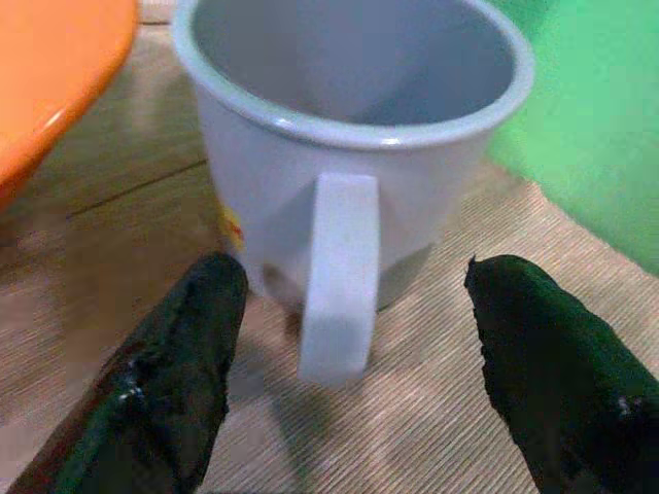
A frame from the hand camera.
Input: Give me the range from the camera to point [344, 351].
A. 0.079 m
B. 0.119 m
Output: A
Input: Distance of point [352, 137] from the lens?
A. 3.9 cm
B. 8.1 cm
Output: B
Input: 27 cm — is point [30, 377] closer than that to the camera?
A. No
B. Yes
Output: B
